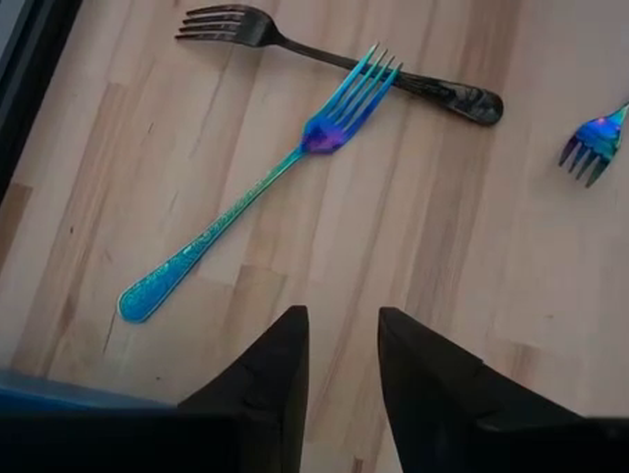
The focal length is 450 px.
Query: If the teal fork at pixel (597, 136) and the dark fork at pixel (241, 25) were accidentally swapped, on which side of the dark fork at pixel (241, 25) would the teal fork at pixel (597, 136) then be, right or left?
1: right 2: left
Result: 2
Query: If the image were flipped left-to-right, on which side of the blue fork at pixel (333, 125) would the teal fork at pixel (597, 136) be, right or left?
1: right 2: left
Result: 2
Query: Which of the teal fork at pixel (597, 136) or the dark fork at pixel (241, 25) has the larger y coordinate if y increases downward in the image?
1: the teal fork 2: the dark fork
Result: 1
